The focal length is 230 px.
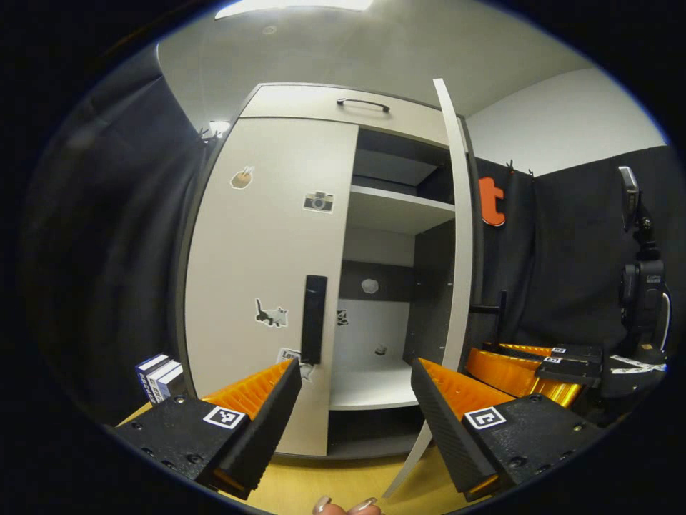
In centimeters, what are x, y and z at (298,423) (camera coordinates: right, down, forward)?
(-9.1, 35.1, 31.5)

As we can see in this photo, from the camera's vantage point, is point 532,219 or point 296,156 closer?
point 296,156

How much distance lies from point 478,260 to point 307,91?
55.7 cm

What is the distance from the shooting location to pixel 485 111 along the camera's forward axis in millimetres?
1456

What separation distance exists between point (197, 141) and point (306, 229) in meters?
1.192

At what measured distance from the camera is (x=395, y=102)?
0.410 metres

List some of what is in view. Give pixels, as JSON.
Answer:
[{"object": "desk", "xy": [336, 486]}]

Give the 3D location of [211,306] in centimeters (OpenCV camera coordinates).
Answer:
(-21.2, 8.8, 31.7)

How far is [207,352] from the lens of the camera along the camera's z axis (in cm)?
30.5

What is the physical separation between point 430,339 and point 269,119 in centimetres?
67.5

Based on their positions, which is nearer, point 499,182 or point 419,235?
point 419,235

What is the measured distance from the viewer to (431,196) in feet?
1.911

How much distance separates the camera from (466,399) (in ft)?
0.269

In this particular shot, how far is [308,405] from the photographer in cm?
32.1

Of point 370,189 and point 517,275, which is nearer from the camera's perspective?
point 370,189

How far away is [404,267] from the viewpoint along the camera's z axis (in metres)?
0.690

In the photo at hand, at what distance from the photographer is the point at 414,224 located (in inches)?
22.80

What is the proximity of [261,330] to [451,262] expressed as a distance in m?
0.409
